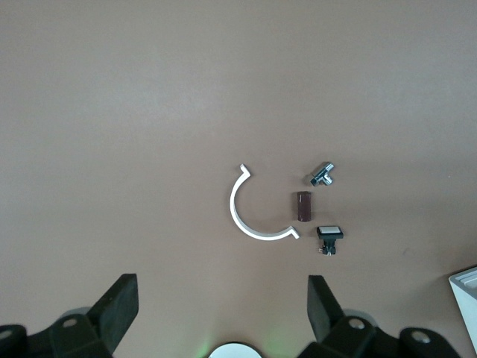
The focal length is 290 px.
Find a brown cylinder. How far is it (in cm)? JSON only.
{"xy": [303, 197], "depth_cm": 60.8}
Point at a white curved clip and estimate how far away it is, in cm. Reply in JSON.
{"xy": [291, 230], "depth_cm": 62.5}
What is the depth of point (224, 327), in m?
0.705
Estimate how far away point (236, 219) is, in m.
0.630
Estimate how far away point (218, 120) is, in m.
0.612
